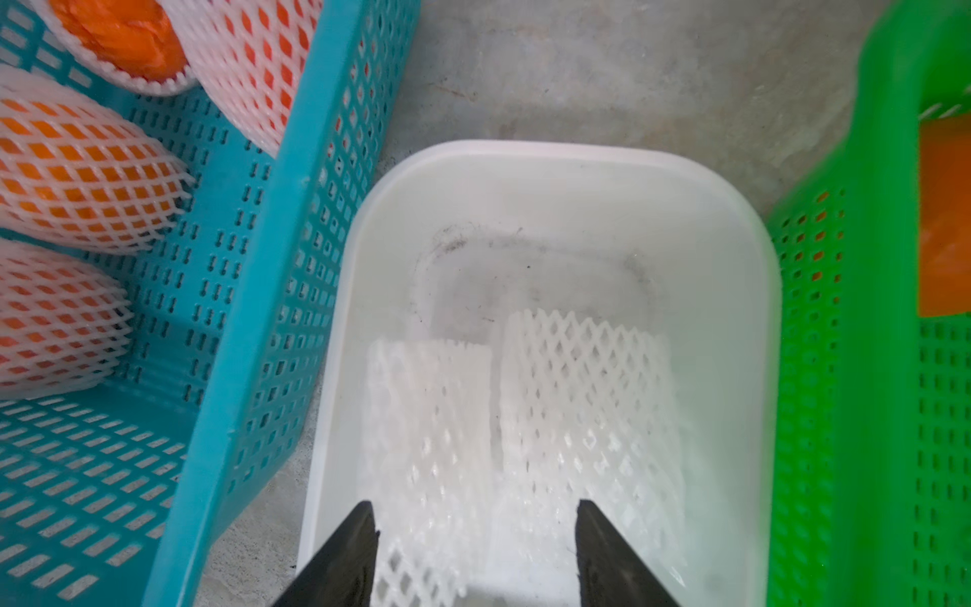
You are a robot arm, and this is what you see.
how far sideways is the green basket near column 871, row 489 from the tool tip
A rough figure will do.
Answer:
11 cm to the right
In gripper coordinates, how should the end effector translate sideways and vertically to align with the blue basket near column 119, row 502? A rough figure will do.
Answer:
15 cm to the left and 4 cm down
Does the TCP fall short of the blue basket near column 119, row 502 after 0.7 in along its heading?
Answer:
yep
